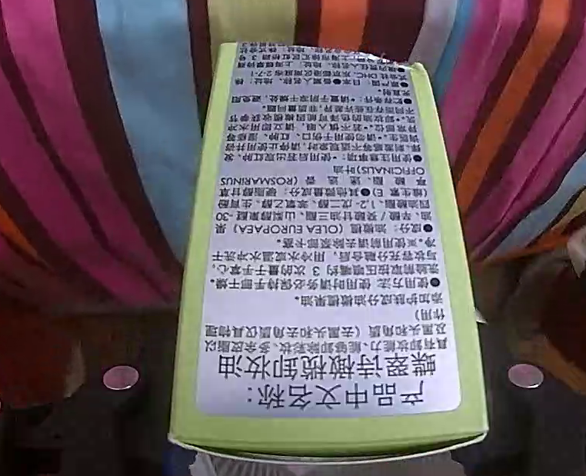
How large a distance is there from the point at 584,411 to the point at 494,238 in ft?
1.107

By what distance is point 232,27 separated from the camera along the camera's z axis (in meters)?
0.149

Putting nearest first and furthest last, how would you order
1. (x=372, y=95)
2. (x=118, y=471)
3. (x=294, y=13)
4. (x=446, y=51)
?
(x=118, y=471) < (x=372, y=95) < (x=294, y=13) < (x=446, y=51)

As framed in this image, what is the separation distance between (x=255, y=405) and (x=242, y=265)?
0.072ft

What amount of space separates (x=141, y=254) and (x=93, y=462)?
0.740ft

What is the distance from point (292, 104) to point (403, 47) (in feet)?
0.335

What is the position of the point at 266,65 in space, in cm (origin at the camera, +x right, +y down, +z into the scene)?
(-0.6, -3.6, 9.5)

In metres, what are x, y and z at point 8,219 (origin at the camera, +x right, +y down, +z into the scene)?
(-0.150, -0.005, 0.217)

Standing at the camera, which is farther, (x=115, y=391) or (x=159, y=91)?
(x=159, y=91)

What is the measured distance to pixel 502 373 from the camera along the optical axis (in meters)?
0.075

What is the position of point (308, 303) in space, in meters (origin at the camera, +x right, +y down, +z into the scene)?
(0.002, 0.010, 0.071)

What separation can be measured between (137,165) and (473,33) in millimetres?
154

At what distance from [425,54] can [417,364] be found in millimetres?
144

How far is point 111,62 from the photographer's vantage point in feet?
0.493

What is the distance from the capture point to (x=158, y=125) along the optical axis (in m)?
0.182

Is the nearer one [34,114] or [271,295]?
[271,295]

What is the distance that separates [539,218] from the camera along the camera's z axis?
35.6cm

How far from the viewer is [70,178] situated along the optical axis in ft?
0.654

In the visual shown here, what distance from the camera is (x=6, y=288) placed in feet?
0.973

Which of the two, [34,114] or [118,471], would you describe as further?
[34,114]

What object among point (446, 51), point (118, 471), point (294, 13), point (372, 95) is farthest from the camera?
point (446, 51)

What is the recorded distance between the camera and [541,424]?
0.208 ft

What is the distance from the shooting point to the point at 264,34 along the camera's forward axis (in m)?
0.154
